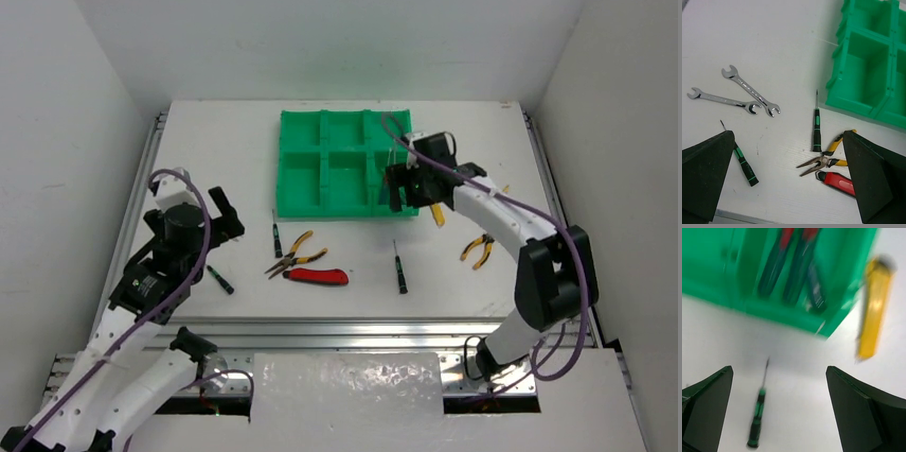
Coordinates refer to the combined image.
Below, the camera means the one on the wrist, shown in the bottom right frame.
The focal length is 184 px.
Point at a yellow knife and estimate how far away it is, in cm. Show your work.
Position in the image: (872, 307)
Edges: (859, 358), (883, 258)
Apparent span = sqrt((883 - 859)^2 + (358 - 258)^2) = 103 px
Physical span ≈ 13.1 cm
Depth = focal length * physical span / apparent span = 184 * 13.1 / 103 = 23.4 cm
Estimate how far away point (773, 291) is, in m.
0.236
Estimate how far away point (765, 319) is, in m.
0.219
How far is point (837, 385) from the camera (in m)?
0.120
